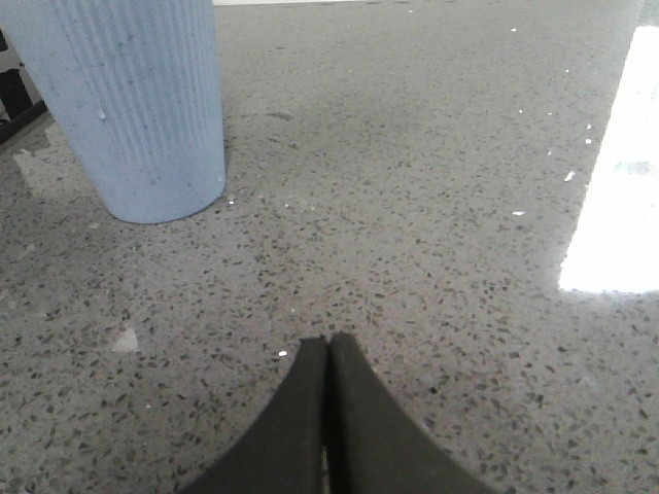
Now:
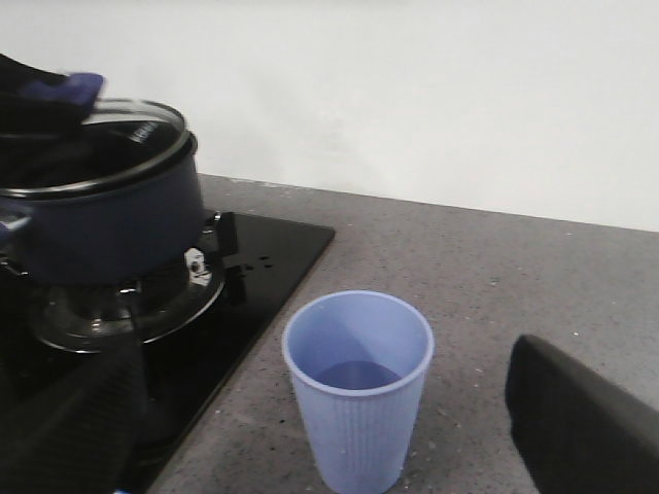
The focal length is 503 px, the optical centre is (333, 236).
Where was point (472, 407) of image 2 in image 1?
[314, 131]
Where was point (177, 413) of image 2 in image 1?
out of view
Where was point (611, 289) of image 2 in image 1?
[464, 32]
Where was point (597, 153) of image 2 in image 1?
out of view
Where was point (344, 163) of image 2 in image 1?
out of view
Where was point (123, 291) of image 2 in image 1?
out of view
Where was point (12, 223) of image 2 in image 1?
out of view
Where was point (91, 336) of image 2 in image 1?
out of view
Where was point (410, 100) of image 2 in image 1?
out of view
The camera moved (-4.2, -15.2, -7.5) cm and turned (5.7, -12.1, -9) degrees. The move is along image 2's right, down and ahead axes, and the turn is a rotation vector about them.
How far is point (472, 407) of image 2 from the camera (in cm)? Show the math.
Match in image 1: (314, 131)
Lens distortion: small
Without the rotation = (314, 131) rotated by (-5.7, 12.1, 9) degrees = (433, 188)
Parallax in y = 188 − 407 = -219 px
Pixels from centre = 188 − 236 = -48 px
Depth = (focal length × move down − pixels from centre × move ahead) ÷ parallax = (503 × (-15.2) − (-48) × (-7.5)) ÷ (-219) = (-7645.6 − 360) ÷ (-219) = -8005.6 ÷ (-219) = 36.6 cm
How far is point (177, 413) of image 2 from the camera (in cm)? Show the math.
Match in image 1: out of view, so can't triangulate
Depth by eye ≈ 36.3 cm
